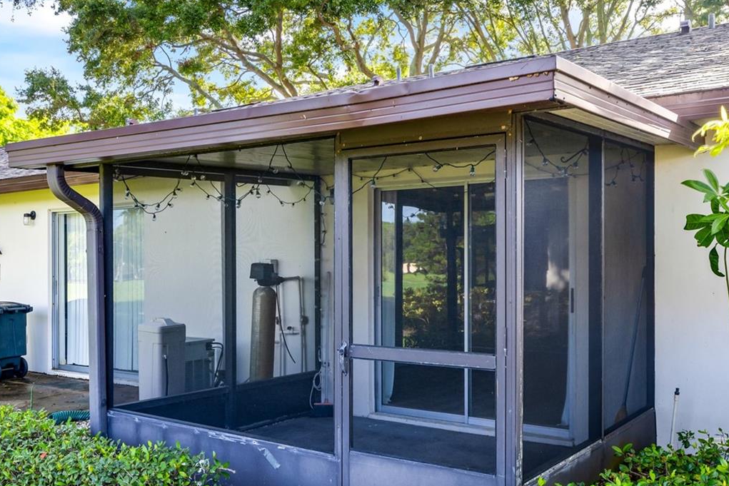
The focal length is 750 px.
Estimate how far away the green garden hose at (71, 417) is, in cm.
645.7
